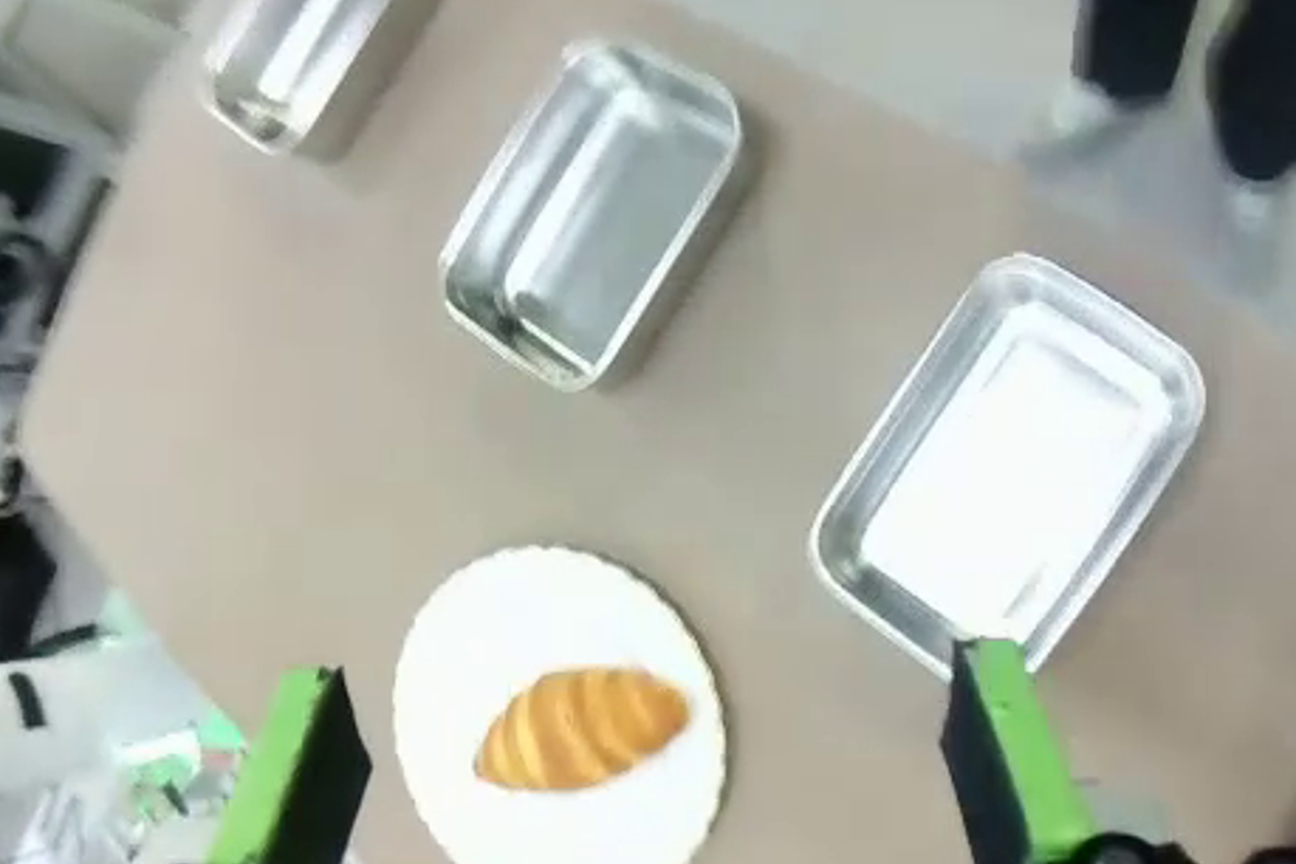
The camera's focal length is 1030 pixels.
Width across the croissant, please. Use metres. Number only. 0.064
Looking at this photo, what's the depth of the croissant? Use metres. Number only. 0.510
